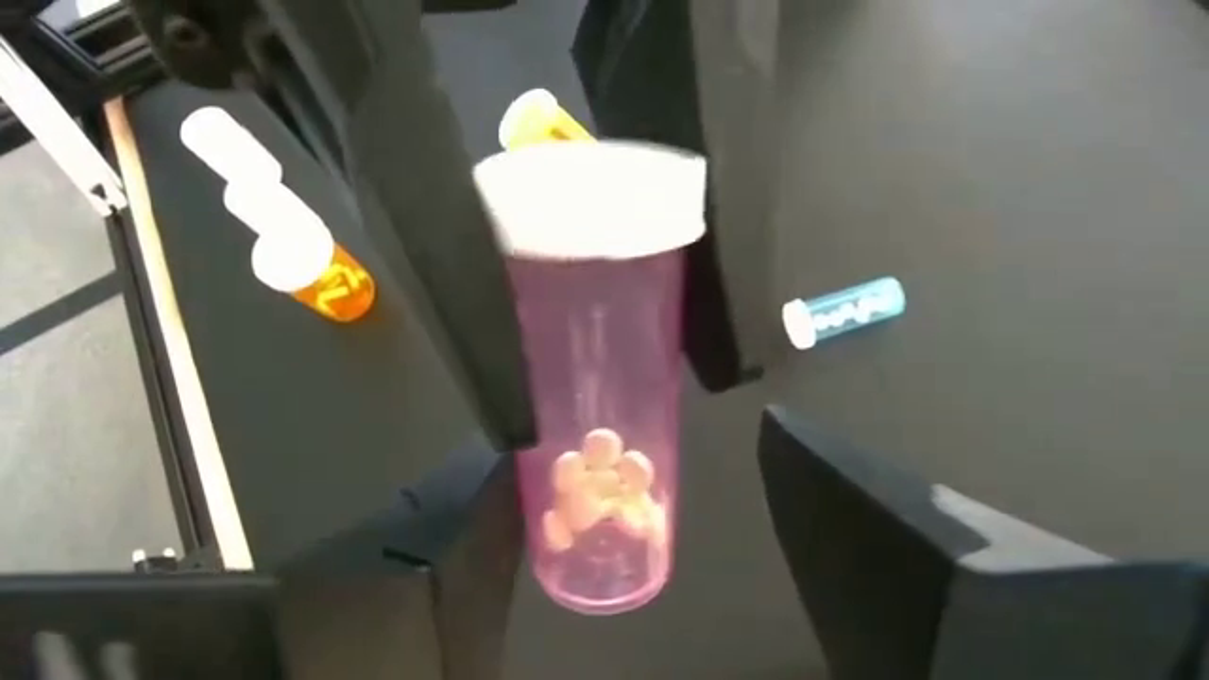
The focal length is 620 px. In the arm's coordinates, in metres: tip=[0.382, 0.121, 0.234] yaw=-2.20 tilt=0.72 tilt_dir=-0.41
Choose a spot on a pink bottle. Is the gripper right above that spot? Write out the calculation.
Pink bottle: at (594, 201)
Spot straight below the gripper: (659, 444)
Gap right in the image ≈ 0.000 m
Gap up in the image ≈ 0.014 m
Image right, in the arm's axes = (cos(yaw), sin(yaw)) = (cos(-2.20), sin(-2.20)) = (-0.589, -0.808)
Image up, in the arm's axes = (-sin(yaw), cos(yaw)) = (0.808, -0.589)
Move = gap right × image right + gap up × image up = 0.000 × (-0.589, -0.808) + 0.014 × (0.808, -0.589) = (0.011, -0.008) m
New position = tip + move = (0.382, 0.121) + (0.011, -0.008) = (0.393, 0.113) m
Length of the move = √(0.011² + (-0.008)²) = 0.014 m
Lined up (within 0.02 m)? 0.014 < 0.02, so yes
